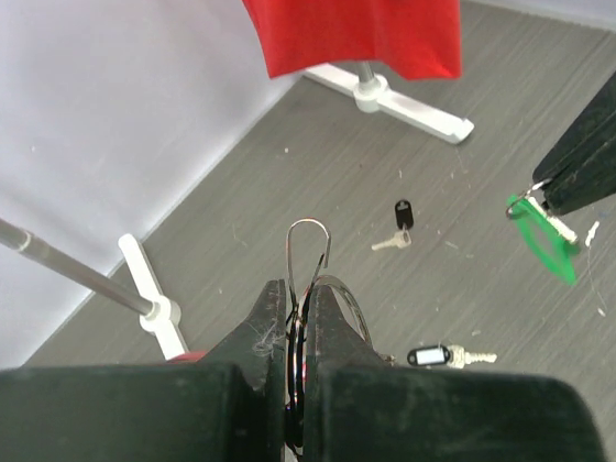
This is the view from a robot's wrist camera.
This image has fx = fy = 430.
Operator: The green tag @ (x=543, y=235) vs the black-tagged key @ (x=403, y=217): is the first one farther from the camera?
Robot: no
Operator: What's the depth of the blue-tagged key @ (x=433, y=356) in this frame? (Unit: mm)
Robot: approximately 482 mm
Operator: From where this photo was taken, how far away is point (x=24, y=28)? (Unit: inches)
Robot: approximately 21 in
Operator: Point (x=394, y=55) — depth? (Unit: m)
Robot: approximately 0.55 m
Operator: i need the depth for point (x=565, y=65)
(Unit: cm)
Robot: approximately 60 cm
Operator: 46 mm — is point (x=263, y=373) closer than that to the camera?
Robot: no
